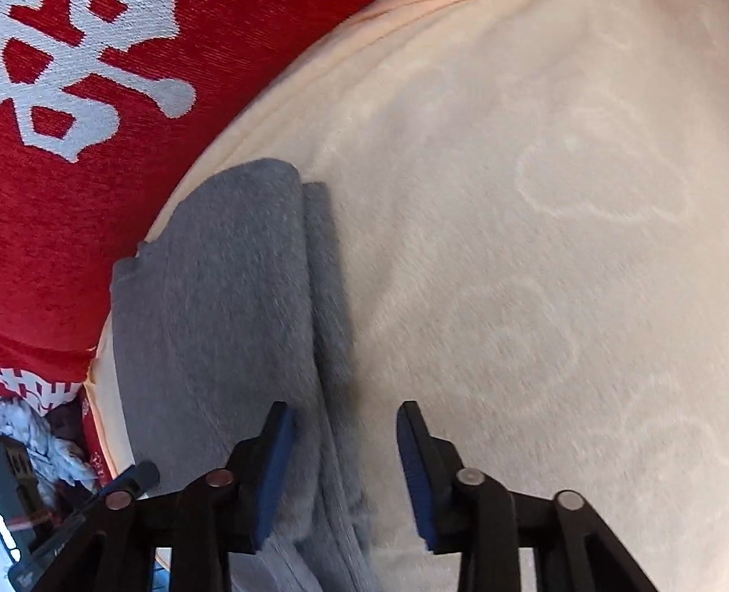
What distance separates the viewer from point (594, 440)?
0.097 meters

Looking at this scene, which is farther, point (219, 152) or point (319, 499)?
point (219, 152)

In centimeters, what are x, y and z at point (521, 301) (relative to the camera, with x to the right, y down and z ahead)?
(5.6, 0.1, 11.6)

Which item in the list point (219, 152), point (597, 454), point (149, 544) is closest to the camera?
point (149, 544)

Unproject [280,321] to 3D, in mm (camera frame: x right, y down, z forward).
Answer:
(-36, 11, 145)

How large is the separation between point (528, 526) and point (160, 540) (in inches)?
3.57

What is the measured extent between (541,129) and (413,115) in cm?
5.7

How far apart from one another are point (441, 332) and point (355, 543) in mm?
107

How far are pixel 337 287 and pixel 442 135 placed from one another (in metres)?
0.082

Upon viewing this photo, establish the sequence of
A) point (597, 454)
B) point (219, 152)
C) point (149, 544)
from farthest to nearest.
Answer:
point (219, 152)
point (597, 454)
point (149, 544)

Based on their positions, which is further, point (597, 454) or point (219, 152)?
point (219, 152)

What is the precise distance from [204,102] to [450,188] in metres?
0.169

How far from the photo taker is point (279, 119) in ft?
0.589

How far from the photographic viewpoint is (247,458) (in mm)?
87

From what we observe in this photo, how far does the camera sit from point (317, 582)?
0.119 m

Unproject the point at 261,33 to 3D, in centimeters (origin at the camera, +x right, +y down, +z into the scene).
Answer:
(-5.6, -15.2, 15.0)

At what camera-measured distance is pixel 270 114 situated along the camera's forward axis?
18.3 cm

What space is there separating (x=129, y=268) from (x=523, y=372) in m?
0.294

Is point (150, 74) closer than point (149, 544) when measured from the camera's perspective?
No

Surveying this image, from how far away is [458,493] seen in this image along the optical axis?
73mm

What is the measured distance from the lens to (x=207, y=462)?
16.1 centimetres

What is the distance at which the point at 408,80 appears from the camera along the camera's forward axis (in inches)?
5.46

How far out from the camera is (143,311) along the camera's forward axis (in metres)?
0.216
